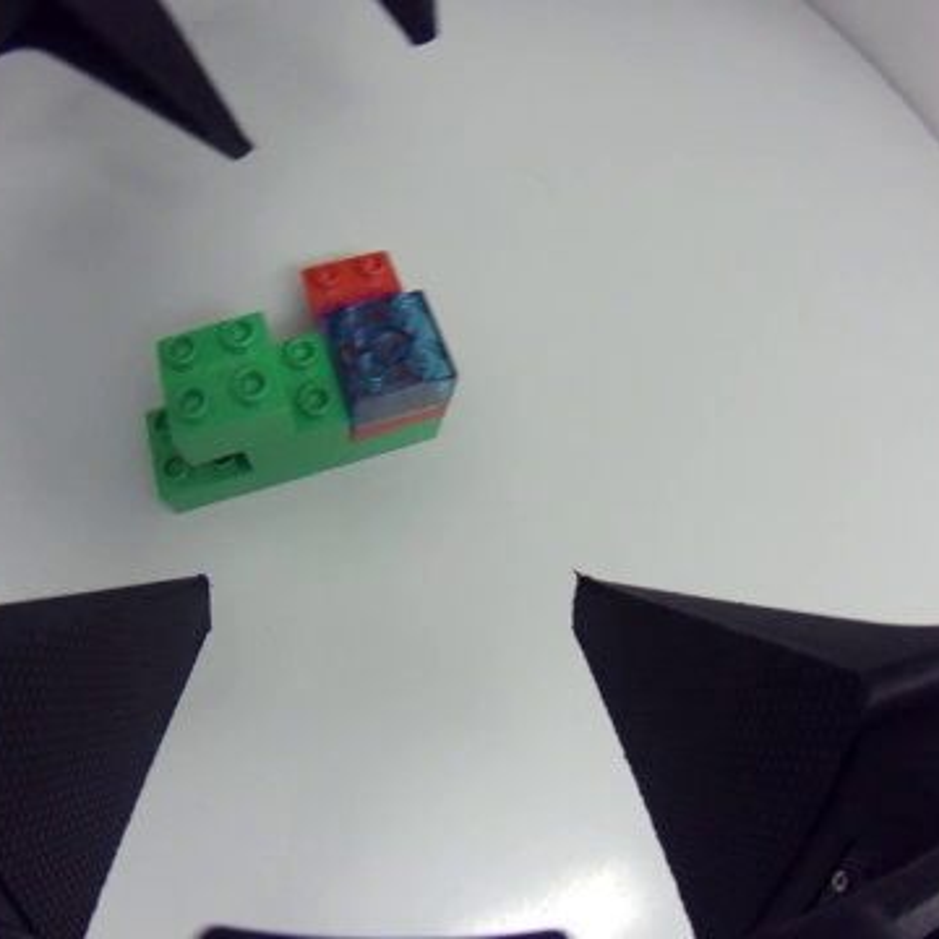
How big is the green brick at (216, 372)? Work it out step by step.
True size ≈ 3.5 cm
Opposite edges: (203, 326), (240, 449)
Size in pixels = √((240 - 203)² + (449 - 326)²) = 128 px
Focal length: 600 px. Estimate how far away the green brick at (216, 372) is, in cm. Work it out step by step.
Depth = focal length × true size / size in pixels = 600 × 3.5 / 128 = 16.4 cm
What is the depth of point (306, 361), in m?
0.171
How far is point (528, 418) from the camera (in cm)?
21.6
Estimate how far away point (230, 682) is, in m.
0.176
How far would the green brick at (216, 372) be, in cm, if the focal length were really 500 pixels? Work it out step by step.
Depth = focal length × true size / size in pixels = 500 × 3.5 / 128 = 13.7 cm
